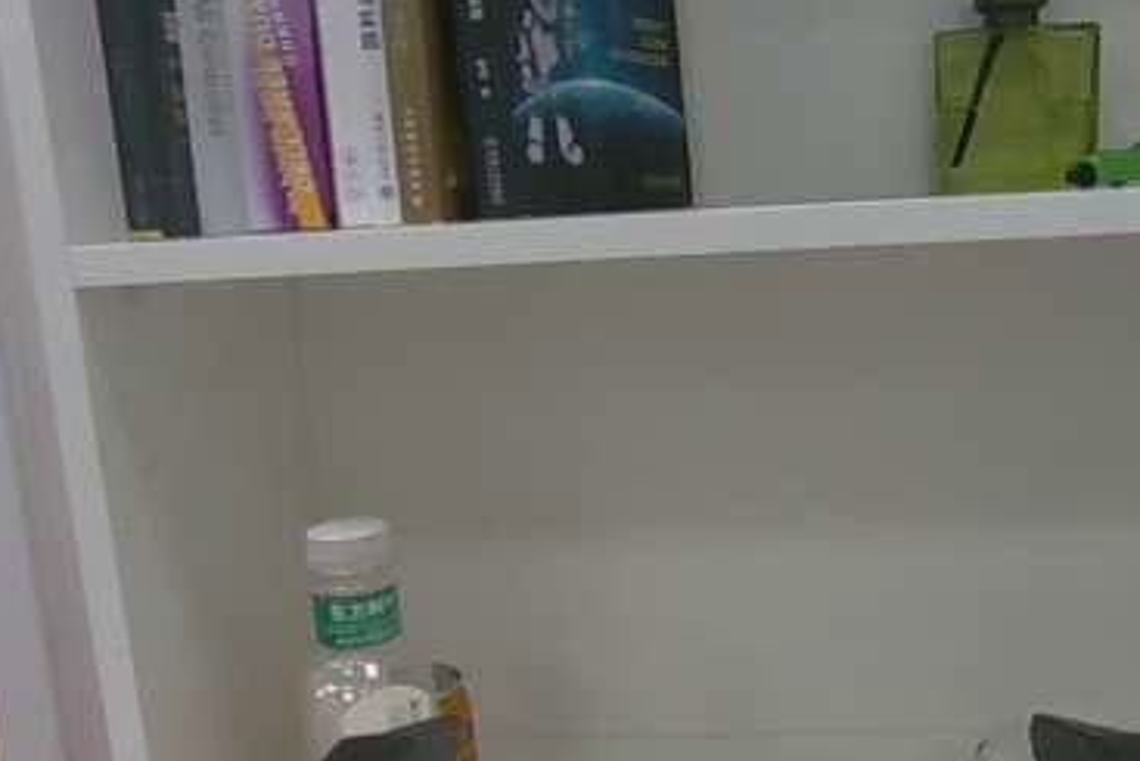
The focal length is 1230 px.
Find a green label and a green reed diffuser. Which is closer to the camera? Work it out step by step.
Green label: at (346, 619), depth ~ 55.4 cm
Green reed diffuser: at (1014, 76), depth ~ 64.2 cm
Depths: 55.4 < 64.2
Closer: green label
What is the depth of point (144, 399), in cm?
55.9
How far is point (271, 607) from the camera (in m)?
0.687
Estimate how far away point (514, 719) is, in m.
0.779
